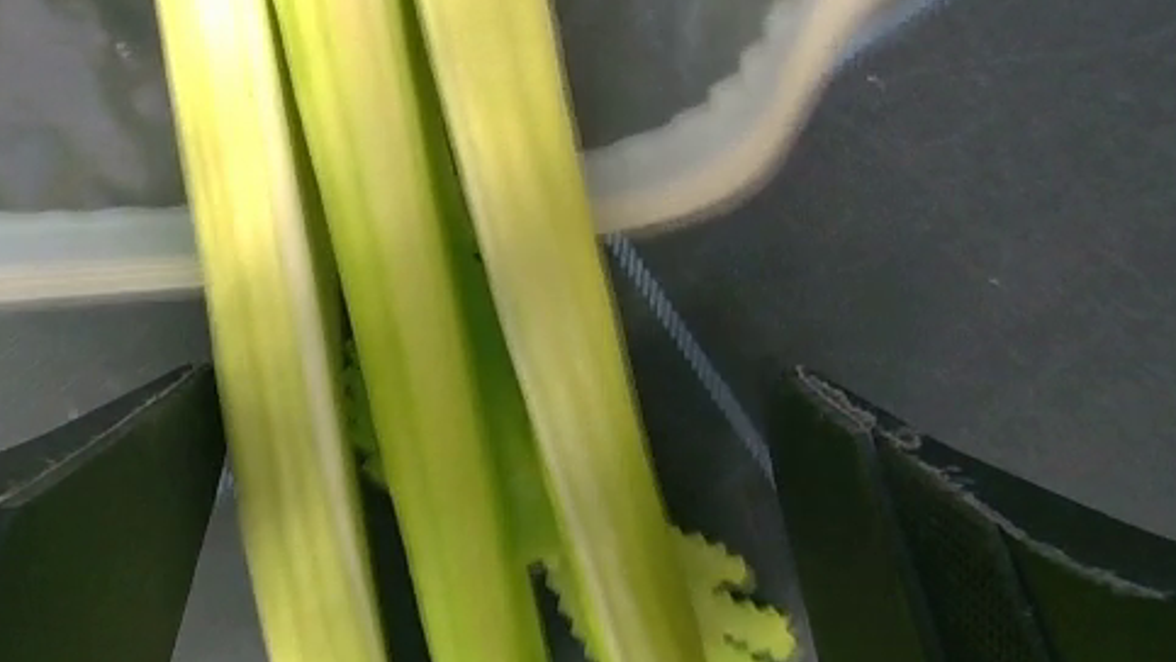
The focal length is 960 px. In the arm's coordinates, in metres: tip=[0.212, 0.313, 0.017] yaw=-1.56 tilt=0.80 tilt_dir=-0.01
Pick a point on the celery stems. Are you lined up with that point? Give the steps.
Celery stems: at (437, 310)
Spot straight below the gripper: (492, 396)
Offset right in the image ≈ -0.008 m
Offset up in the image ≈ 0.016 m
Image right, in the arm's axes = (cos(yaw), sin(yaw)) = (cos(-1.56), sin(-1.56)) = (0.011, -1.000)
Image up, in the arm's axes = (-sin(yaw), cos(yaw)) = (1.000, 0.011)
Move = offset right × image right + offset up × image up = -0.008 × (0.011, -1.000) + 0.016 × (1.000, 0.011) = (0.016, 0.008) m
New position = tip + move = (0.212, 0.313) + (0.016, 0.008) = (0.228, 0.321) m
Length of the move = √(0.016² + 0.008²) = 0.018 m
Lined up (within 0.02 m)? 0.018 < 0.02, so yes
